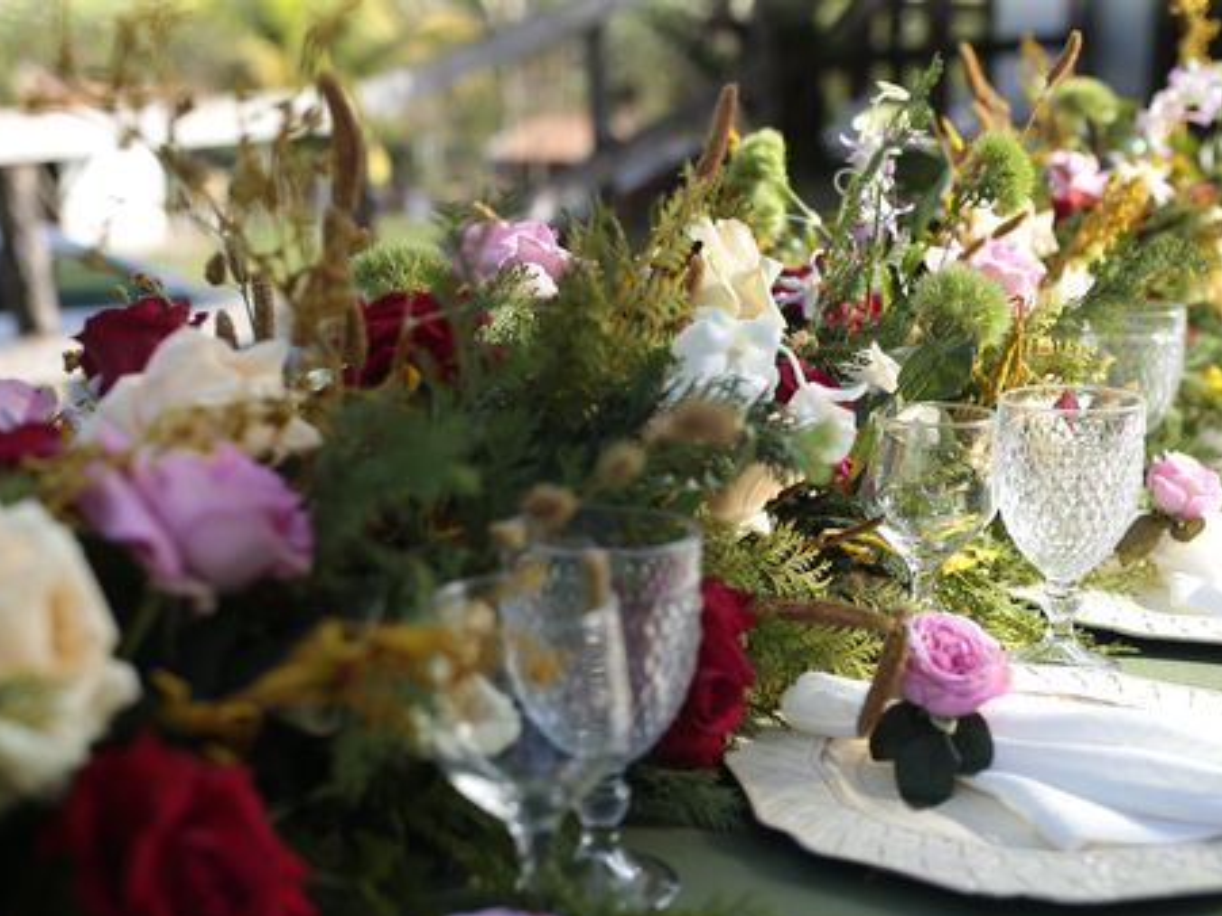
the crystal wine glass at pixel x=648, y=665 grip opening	0.08 m
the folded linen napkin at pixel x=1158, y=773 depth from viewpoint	1.48 m
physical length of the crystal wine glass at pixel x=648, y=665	0.18 m
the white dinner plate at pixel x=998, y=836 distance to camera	1.46 m
